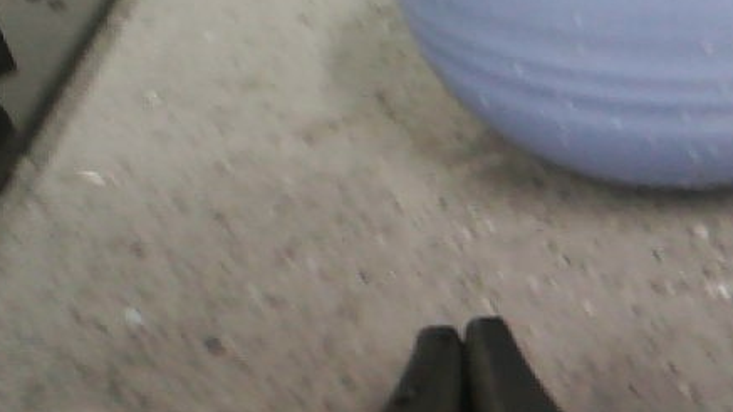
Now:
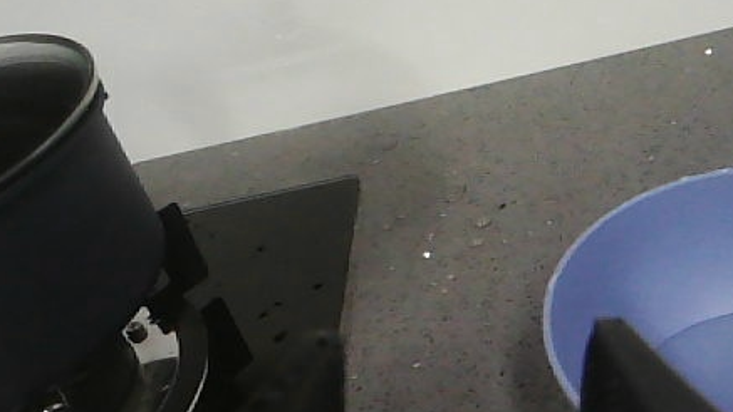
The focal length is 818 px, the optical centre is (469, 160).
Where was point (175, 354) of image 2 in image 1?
out of view
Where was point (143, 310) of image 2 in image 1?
out of view
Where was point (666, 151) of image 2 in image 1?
out of view
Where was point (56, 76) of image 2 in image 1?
out of view
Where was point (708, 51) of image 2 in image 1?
out of view
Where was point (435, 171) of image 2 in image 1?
out of view
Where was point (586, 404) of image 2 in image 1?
on the gripper
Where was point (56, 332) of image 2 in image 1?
out of view
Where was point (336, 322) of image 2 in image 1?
out of view
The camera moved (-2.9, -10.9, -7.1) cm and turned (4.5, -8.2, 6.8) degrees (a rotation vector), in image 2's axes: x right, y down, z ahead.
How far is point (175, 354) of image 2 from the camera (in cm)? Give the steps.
In image 1: out of view, so can't triangulate
Depth ≈ 40.7 cm
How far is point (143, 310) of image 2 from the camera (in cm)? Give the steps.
In image 1: out of view, so can't triangulate
Depth ≈ 43.6 cm
